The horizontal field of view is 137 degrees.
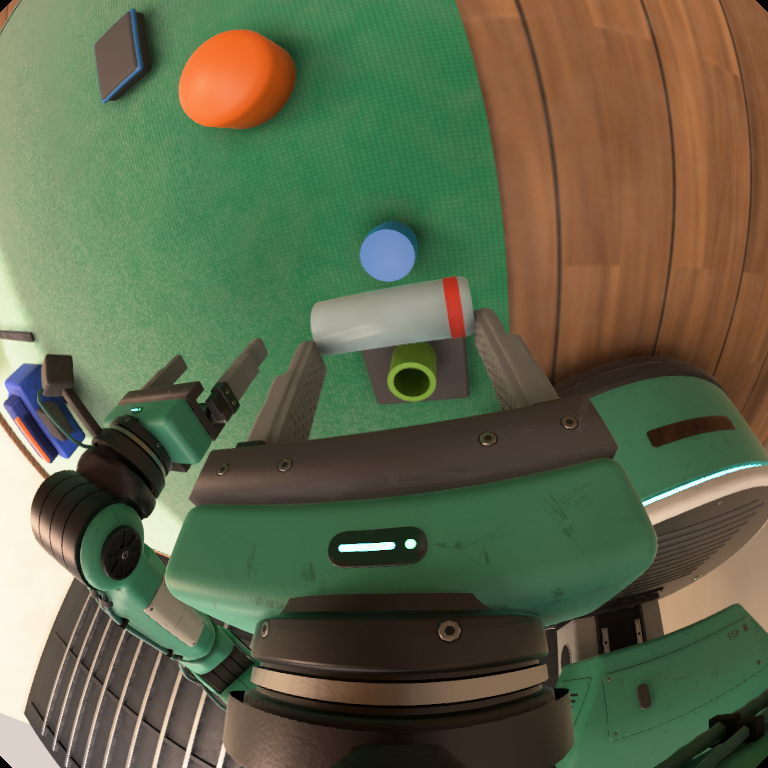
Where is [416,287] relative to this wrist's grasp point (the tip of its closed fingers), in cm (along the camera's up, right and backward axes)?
(2.4, 0.9, 1.5)

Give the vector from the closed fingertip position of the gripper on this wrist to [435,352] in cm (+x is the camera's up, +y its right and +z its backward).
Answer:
(1.9, 6.1, -25.2)

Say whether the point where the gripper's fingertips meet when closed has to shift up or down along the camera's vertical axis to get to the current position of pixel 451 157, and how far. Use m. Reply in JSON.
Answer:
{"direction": "up", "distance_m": 0.221}

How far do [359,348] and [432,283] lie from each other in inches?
1.94

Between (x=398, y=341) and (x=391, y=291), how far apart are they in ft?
0.082

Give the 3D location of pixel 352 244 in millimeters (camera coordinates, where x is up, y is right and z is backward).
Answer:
(167, -38, -359)

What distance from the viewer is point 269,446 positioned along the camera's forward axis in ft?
0.279

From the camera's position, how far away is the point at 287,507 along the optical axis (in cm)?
6.7

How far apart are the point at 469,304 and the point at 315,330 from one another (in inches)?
3.01

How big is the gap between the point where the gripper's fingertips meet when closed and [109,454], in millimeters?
211

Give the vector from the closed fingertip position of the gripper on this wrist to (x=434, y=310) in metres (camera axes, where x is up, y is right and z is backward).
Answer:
(0.011, 0.017, 0.020)

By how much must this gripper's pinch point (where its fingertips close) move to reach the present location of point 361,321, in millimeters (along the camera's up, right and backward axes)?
(8, -17, 11)

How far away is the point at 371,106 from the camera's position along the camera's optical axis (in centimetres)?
25.4

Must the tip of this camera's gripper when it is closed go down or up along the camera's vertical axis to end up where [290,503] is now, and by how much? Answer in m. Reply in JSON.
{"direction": "down", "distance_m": 0.050}

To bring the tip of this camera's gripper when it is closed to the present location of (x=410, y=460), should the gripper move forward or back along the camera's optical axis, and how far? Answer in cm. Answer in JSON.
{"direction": "back", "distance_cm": 9.2}

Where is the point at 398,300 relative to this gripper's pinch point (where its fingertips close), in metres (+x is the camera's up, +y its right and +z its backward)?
(0.017, 0.001, 0.015)

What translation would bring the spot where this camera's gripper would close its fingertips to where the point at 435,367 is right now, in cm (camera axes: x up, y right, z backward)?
(-0.2, 5.7, -22.8)

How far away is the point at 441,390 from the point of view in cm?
45.2

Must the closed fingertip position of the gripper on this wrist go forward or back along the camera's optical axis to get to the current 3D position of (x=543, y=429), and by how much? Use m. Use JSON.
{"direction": "back", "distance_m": 0.095}

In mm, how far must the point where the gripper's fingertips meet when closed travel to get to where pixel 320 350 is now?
40
